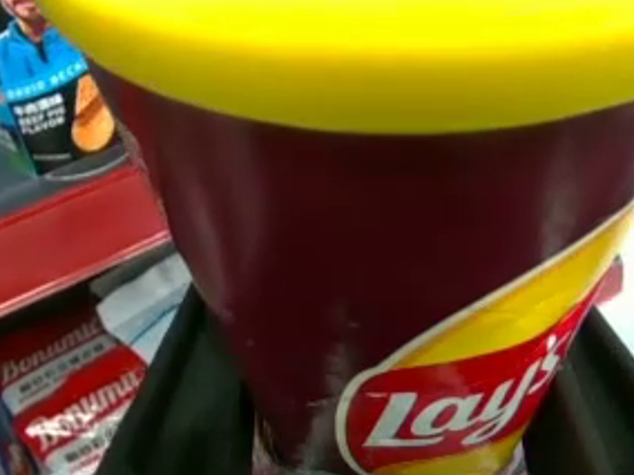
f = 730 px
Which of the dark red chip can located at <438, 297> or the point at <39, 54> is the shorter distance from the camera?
The dark red chip can located at <438, 297>

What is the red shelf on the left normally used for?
Holding or displaying products

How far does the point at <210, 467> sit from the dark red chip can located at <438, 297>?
Approximately 3.5 cm

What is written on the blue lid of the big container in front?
The lid of the big container is yellow, not blue, and no writing is visible on it.

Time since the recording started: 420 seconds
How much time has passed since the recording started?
420 seconds

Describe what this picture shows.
A dark red Lay's container with a yellow lid is held upright close to the camera between dark gripper fingers, with a red shelf, a blue and black package, and red Bonumic packs behind it on the left.

